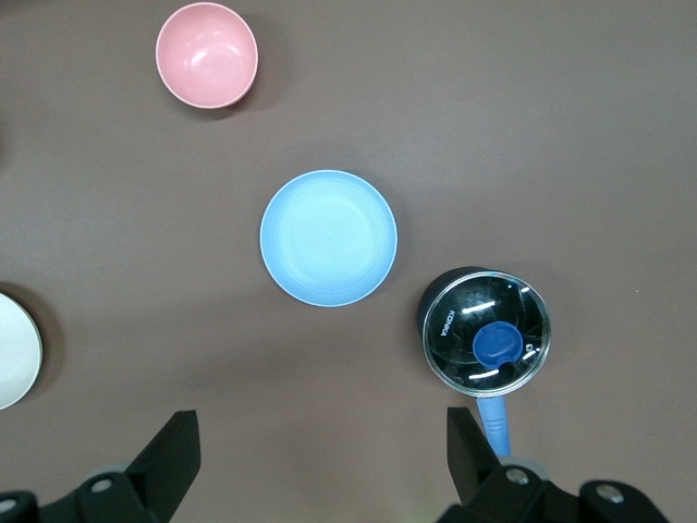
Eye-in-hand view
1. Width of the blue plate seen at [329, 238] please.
approx. 20.1 centimetres
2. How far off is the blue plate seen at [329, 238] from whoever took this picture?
approx. 63.2 centimetres
